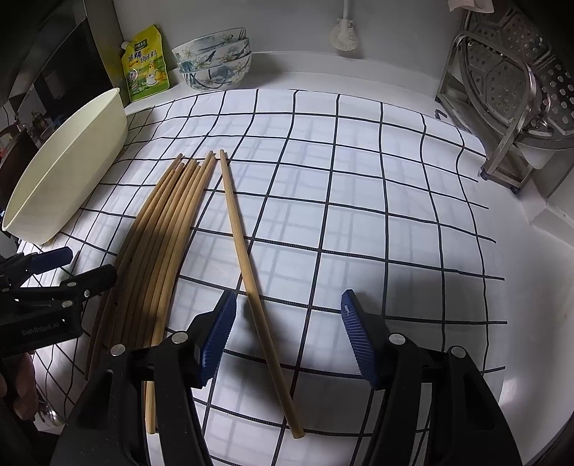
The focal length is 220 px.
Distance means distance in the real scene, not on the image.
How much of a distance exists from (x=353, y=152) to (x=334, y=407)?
207 millimetres

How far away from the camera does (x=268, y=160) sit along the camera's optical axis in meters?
0.190

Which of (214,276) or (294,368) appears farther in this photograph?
(214,276)

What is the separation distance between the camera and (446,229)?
0.147 metres

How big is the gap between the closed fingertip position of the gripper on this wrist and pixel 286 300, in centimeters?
0.5

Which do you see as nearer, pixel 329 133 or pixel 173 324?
pixel 173 324

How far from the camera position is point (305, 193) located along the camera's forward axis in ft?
0.558

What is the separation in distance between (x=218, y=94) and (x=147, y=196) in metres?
0.160

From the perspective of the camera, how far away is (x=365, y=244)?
14.7 cm

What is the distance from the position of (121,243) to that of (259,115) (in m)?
0.197

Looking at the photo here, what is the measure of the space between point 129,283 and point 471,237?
283 mm

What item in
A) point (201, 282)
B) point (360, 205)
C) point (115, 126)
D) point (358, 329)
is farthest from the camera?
point (115, 126)

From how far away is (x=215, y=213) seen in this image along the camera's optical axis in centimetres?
16.5

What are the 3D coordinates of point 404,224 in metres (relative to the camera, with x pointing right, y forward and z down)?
(0.089, 0.152, -0.015)

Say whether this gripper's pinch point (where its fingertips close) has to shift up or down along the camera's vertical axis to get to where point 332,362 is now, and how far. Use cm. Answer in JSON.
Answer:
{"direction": "down", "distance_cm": 3.2}

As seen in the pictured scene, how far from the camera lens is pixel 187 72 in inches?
8.65

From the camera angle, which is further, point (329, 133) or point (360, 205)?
point (329, 133)

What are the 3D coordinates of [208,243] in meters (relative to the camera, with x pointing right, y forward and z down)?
(-0.058, 0.154, -0.001)

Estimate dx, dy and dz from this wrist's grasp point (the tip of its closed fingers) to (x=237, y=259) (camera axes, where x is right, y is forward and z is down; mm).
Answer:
(-35, 18, -26)

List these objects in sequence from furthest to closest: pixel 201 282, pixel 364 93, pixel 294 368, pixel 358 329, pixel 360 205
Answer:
1. pixel 364 93
2. pixel 360 205
3. pixel 201 282
4. pixel 294 368
5. pixel 358 329

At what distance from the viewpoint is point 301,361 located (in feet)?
0.378

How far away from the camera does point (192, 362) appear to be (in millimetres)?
68

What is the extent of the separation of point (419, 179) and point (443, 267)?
89mm

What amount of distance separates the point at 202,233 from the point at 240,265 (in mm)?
42

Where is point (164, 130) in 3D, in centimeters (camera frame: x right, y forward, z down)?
(-16.4, 23.0, -15.2)

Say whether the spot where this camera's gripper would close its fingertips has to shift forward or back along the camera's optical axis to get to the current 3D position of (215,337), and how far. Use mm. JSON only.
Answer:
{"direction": "back", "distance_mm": 45}

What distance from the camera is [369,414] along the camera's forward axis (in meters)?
0.095
